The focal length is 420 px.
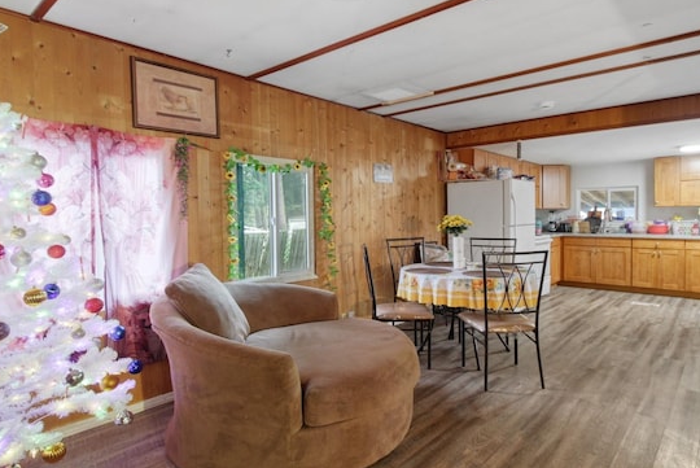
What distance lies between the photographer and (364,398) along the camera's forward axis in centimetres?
206

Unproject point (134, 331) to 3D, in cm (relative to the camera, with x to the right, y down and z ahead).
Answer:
(-140, 63, 284)

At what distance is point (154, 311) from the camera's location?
2346 mm

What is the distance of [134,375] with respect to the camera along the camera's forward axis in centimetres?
289

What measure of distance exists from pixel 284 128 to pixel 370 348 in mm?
2243

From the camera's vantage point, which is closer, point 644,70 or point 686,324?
point 644,70

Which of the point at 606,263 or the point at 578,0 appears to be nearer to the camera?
the point at 578,0

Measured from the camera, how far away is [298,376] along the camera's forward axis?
2.02 meters

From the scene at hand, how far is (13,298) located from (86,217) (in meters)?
0.56

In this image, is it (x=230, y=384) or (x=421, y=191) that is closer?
(x=230, y=384)

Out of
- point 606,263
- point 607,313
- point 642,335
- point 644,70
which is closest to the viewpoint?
point 644,70

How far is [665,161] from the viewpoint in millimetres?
6496

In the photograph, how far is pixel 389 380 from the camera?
85.7 inches

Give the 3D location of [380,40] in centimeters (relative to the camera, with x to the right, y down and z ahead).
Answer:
(20, -127, 274)

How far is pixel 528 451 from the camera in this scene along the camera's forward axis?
221cm

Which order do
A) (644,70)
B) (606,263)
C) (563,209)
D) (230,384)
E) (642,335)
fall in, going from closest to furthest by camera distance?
(230,384)
(644,70)
(642,335)
(606,263)
(563,209)

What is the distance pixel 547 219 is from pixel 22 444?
8069 millimetres

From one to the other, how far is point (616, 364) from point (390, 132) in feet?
10.7

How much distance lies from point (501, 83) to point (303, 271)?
245 cm

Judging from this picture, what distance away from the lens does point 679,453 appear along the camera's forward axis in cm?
213

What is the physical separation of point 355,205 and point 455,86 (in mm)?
1569

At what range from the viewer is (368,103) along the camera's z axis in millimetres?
4284

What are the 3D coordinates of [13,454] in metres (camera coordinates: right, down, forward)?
(-1.45, 0.95, 1.92)
